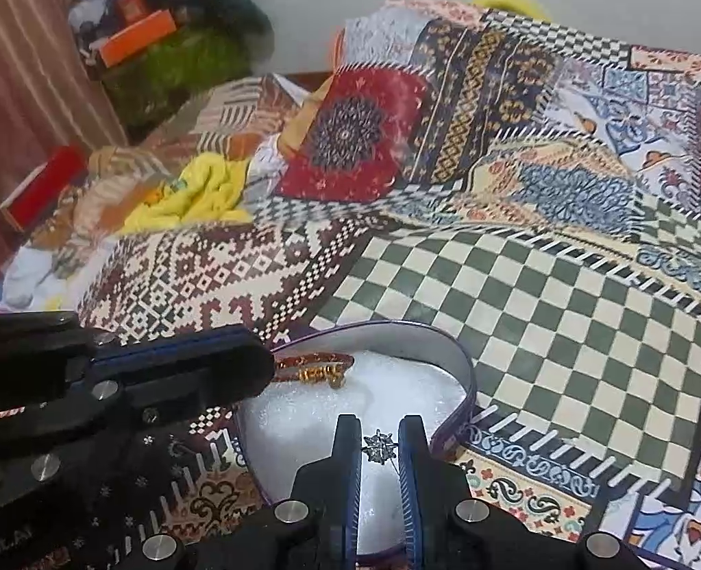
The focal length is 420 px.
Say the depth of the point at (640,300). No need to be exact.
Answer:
183mm.
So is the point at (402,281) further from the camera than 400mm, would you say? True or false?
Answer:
False.
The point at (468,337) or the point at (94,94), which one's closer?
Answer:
The point at (468,337).
